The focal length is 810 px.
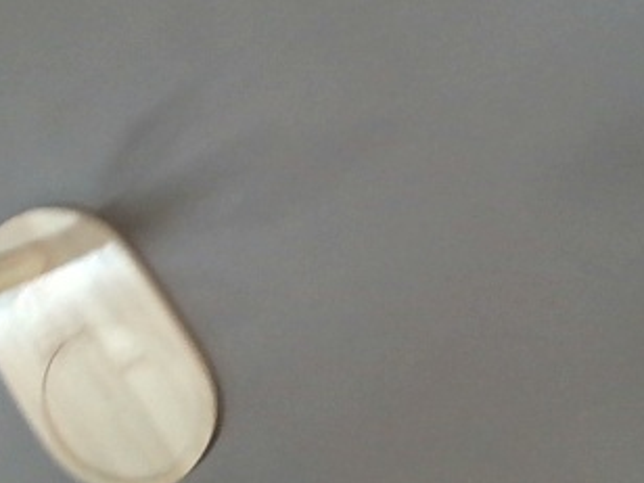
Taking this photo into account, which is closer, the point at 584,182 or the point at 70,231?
the point at 584,182

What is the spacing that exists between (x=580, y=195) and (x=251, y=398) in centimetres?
26.0

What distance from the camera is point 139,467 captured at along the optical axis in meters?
0.583

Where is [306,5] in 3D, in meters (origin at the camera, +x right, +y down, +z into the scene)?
(-0.010, -0.149, 0.515)

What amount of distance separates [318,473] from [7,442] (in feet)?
0.780

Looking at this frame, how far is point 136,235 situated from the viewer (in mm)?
561

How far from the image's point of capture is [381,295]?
0.541 metres

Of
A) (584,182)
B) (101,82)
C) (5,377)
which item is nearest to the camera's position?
(584,182)

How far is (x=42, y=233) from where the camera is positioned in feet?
1.833

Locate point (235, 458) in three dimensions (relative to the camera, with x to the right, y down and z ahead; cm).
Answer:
(-6.2, 15.6, 57.9)

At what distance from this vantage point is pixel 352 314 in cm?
54.7

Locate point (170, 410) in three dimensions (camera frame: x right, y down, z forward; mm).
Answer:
(-107, 120, 570)

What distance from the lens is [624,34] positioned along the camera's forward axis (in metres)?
0.489

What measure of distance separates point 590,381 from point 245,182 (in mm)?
263

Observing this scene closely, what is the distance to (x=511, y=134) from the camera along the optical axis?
510 mm

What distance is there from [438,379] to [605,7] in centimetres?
25.8

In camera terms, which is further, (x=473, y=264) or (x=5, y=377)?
(x=5, y=377)

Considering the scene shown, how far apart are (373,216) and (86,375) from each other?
0.234 metres

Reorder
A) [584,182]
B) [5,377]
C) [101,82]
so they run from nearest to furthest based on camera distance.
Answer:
1. [584,182]
2. [101,82]
3. [5,377]

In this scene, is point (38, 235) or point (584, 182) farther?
point (38, 235)

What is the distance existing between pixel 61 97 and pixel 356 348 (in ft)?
0.861

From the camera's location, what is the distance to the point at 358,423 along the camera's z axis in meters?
0.560

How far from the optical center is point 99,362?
0.572m
